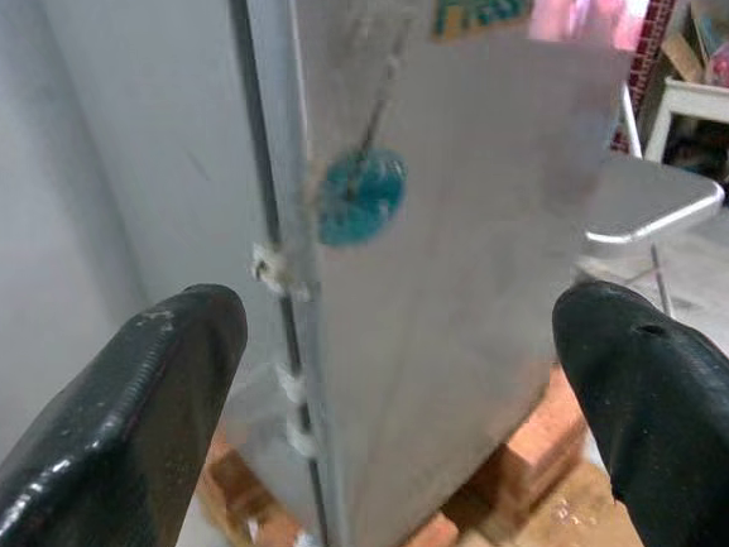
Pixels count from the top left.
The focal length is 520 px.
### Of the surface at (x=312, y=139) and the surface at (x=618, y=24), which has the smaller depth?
surface at (x=312, y=139)

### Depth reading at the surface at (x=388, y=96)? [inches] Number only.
13

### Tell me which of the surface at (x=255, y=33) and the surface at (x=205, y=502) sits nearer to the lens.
surface at (x=255, y=33)

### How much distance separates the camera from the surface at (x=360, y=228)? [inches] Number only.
14

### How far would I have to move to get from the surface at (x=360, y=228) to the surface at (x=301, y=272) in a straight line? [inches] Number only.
2

